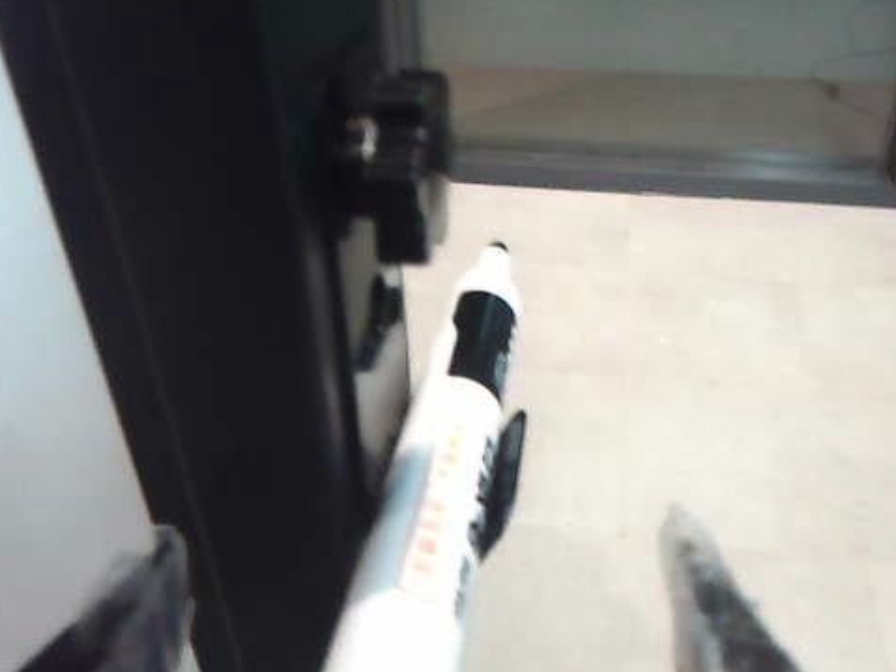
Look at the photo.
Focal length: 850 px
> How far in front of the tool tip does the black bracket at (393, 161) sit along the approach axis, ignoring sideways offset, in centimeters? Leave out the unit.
1.8
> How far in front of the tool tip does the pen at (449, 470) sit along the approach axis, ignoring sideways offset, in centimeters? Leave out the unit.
1.9
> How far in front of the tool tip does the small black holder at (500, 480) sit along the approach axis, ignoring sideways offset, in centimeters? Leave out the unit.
2.1
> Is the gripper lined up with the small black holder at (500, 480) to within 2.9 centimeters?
Yep.
